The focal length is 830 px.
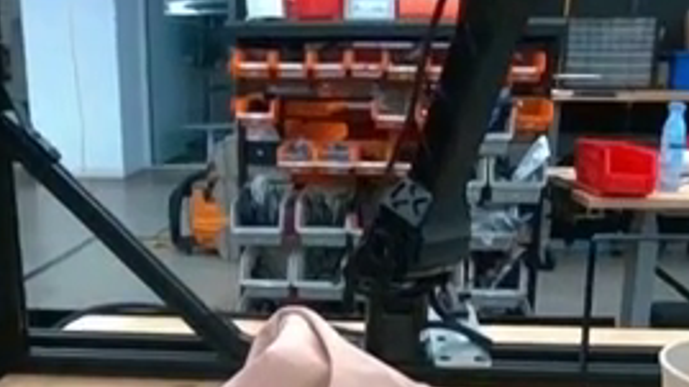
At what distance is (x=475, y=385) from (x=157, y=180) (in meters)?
4.84

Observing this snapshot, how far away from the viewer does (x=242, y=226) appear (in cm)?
239.1

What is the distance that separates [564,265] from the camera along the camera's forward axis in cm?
355.0

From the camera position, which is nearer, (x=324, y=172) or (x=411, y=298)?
(x=411, y=298)

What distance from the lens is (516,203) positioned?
2.28 meters

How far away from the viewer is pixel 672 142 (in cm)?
233.8

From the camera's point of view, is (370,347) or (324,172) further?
(324,172)

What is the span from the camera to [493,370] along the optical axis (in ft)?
2.31

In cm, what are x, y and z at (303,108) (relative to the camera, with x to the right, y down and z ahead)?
(-12.1, -23.2, 238.4)

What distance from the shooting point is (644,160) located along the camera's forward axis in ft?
7.41

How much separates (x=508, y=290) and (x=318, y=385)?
1.89 metres

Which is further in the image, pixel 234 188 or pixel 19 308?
pixel 234 188

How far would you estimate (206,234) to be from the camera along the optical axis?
4030 mm

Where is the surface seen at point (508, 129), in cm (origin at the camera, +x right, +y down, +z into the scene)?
(42.6, -16.2, 225.4)

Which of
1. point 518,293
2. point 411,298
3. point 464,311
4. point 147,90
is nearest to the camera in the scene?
point 411,298

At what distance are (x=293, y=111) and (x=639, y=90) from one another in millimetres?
1913

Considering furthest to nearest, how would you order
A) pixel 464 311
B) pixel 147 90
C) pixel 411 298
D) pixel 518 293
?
pixel 147 90
pixel 518 293
pixel 464 311
pixel 411 298

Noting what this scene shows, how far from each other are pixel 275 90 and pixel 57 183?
5.521 ft

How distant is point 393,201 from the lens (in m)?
0.69

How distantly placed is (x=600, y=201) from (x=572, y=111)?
155.8cm

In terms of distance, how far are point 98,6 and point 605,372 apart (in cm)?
501.2

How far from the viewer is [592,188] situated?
89.34 inches

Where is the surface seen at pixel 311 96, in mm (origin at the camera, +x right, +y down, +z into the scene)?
(-99, -266, 2375)
